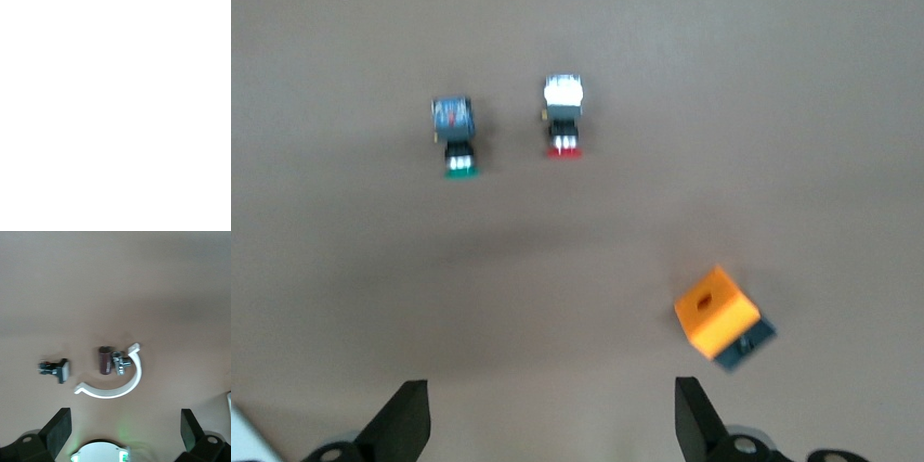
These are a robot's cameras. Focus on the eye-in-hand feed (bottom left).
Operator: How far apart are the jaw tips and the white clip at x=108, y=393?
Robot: 32.8 centimeters
